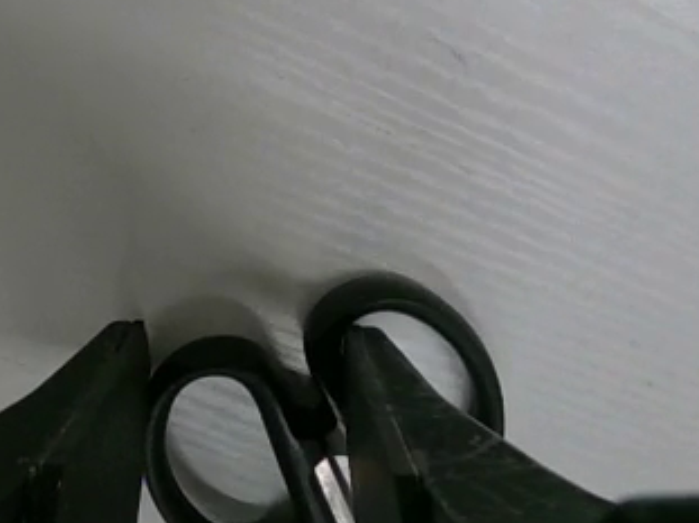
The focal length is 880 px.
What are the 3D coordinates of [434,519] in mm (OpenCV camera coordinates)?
(7, 21, 71)

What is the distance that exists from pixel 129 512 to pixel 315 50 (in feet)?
0.239

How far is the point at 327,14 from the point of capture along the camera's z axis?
13.0 cm

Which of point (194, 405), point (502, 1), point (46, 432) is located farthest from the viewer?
point (194, 405)

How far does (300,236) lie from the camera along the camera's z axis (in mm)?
144

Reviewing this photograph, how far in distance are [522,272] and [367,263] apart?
1.07 inches

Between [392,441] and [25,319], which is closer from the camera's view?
[392,441]

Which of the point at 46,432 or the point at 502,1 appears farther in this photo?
the point at 502,1

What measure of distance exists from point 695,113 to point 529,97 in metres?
0.028

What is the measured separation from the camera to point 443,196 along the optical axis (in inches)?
5.70

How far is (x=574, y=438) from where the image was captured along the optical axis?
16.9cm

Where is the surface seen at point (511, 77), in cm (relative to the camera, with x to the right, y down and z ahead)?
(2.5, -2.9, 13.8)

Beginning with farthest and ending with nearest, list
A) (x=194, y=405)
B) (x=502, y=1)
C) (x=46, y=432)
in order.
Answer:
(x=194, y=405)
(x=502, y=1)
(x=46, y=432)

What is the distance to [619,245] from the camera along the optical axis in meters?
0.153

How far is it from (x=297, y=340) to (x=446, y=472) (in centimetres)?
7.0

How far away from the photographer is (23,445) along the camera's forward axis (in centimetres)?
8.9

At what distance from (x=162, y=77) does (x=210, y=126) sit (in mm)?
10

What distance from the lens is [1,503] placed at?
0.073 meters

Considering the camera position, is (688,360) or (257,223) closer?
(257,223)

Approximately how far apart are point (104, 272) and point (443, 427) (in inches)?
2.73

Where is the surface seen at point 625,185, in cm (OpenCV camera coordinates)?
(4.6, -1.3, 14.9)

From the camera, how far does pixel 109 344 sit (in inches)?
5.02

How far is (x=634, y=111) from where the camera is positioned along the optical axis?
0.471ft
